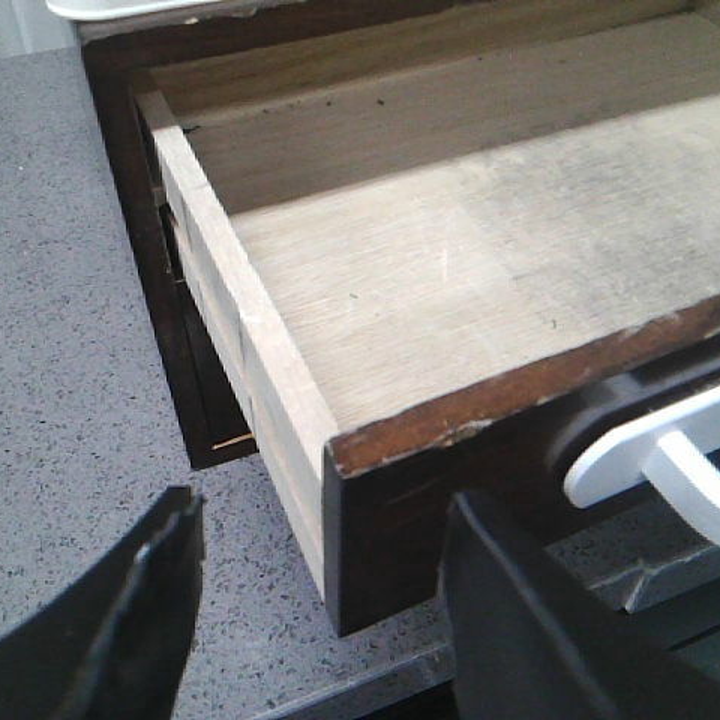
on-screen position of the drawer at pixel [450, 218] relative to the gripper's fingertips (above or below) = above
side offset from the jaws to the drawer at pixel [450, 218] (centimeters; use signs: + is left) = -5
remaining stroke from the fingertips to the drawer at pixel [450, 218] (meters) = 0.19
